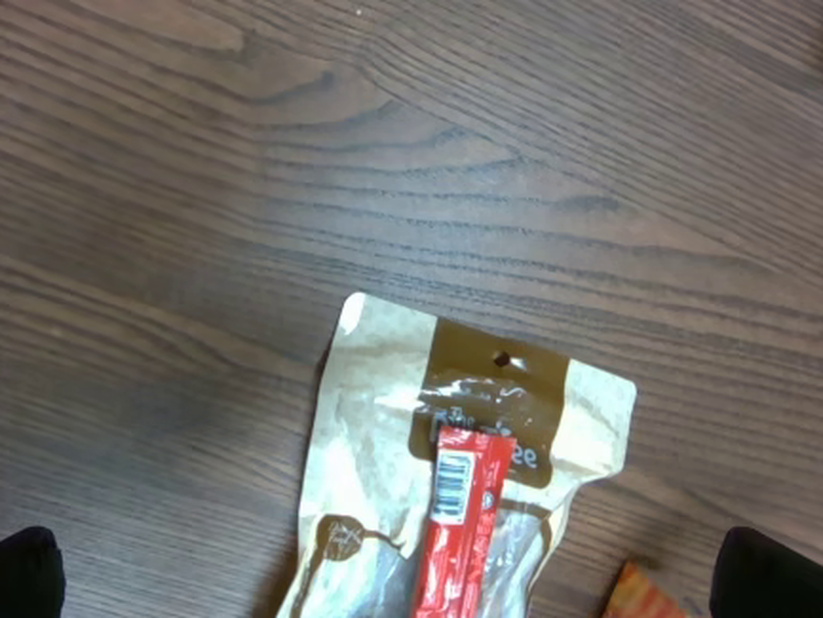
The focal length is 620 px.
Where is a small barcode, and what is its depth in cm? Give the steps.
Pixel: (453, 478)
Endpoints: (449, 524), (456, 452)
Size in the image = √((456 − 449)² + (524 − 452)²) = 72 px
Physical size ≈ 3.2 cm
Depth = focal length × physical size / size in the image = 620 × 3.2 / 72 = 27.6 cm
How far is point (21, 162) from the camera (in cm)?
24.9
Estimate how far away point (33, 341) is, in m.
0.262
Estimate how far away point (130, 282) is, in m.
0.264
